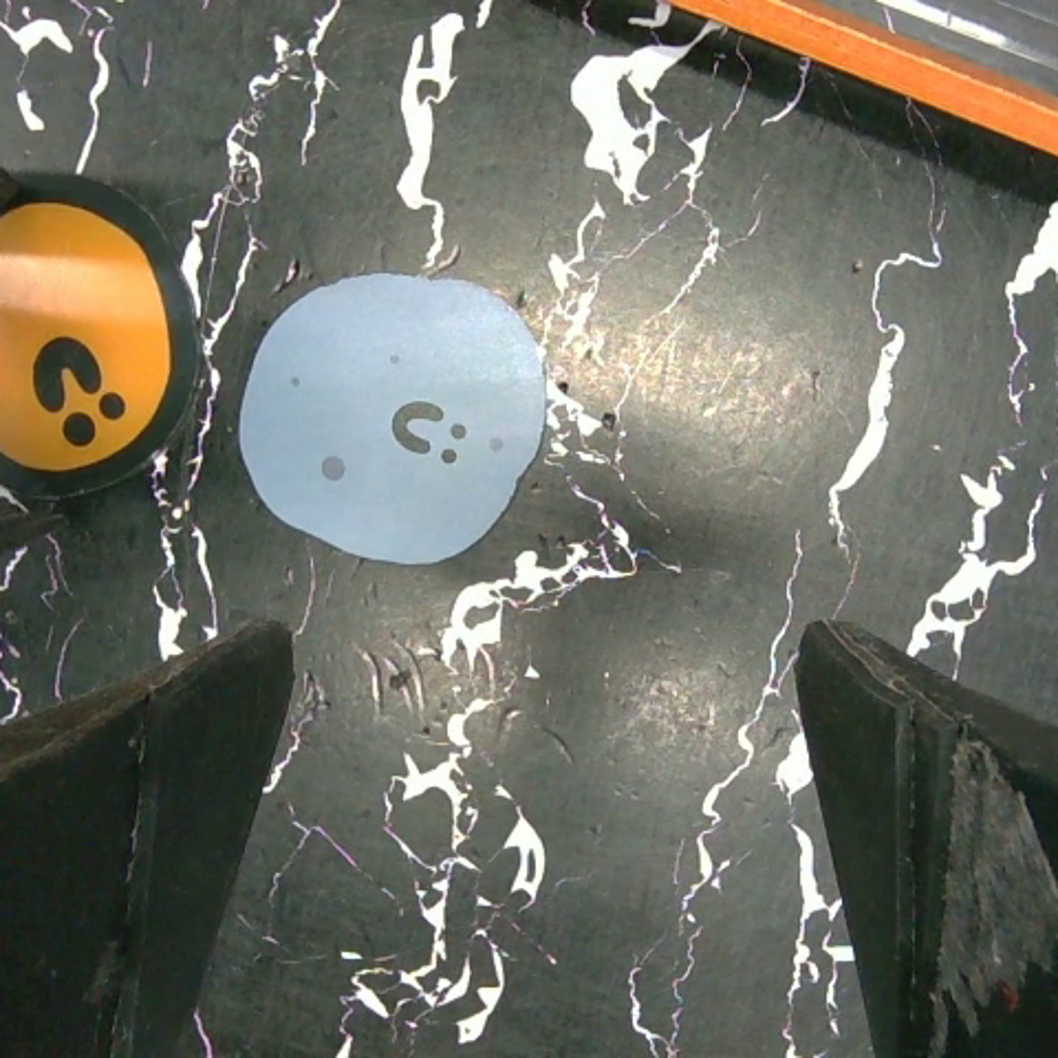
What's the depth of the yellow-orange disc at (x=56, y=281) in this frame? I need it in millimeters. Roughly is fine. Format: JSON
=> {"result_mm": 244}
What's the depth of the grey-blue coaster at (x=395, y=391) in this frame? I need it in millimeters. Roughly is fine. Format: JSON
=> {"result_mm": 247}
How wide is the grey-blue coaster at (x=395, y=391) where the fingers would close on it? I need it in millimeters. Roughly is fine. Format: JSON
=> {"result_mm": 86}
What's the as-the-crow-flies distance from the yellow-orange disc at (x=56, y=281) to the grey-blue coaster at (x=395, y=391)? I need it in millimeters. Roughly is fine. Format: JSON
=> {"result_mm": 102}
